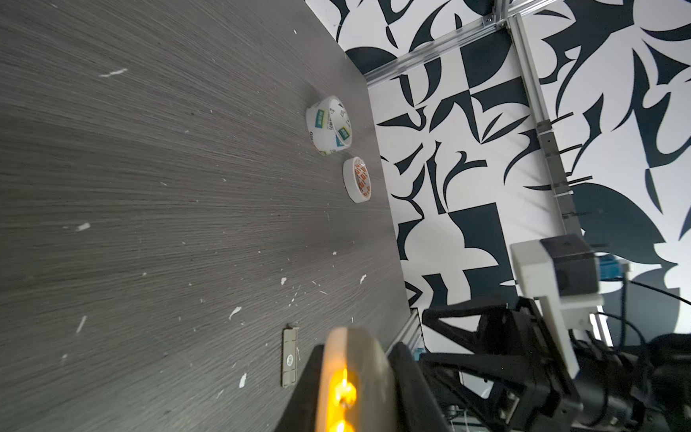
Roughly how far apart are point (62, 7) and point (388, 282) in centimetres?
64.2

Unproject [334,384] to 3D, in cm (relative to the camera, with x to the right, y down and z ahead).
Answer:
(-0.3, 3.9, 6.7)

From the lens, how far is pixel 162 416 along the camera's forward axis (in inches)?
7.94

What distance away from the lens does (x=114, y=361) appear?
0.604ft

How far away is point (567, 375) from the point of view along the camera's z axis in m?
0.182

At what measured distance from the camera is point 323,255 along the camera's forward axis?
427 mm

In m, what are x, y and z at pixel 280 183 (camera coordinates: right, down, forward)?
(-0.088, -0.042, 0.370)

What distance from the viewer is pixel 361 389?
67mm

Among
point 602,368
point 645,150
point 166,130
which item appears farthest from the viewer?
point 645,150

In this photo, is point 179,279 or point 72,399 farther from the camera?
point 179,279

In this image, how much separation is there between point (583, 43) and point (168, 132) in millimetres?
936

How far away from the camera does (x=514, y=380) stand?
0.599ft

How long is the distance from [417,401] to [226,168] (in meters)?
0.284

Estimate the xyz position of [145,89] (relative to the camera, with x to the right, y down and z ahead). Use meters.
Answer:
(-0.171, -0.101, 0.233)

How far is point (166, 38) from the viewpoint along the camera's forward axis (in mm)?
259

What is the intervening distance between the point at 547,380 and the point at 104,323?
0.981ft

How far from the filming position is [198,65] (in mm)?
285

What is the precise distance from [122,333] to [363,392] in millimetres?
202

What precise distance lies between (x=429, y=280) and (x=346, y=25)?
714mm

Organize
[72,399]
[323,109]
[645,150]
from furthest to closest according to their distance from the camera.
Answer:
[645,150], [323,109], [72,399]

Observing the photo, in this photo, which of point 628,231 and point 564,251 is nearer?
point 564,251

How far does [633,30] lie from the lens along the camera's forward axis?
0.599 m

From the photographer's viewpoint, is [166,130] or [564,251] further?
[166,130]
